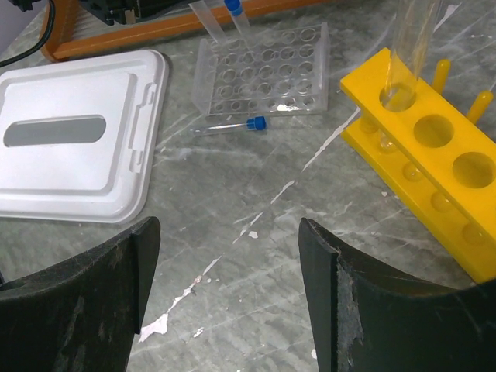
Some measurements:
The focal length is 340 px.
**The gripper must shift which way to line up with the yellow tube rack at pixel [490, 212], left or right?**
Right, judging by the image.

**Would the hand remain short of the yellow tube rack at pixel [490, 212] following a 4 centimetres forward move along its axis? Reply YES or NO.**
NO.

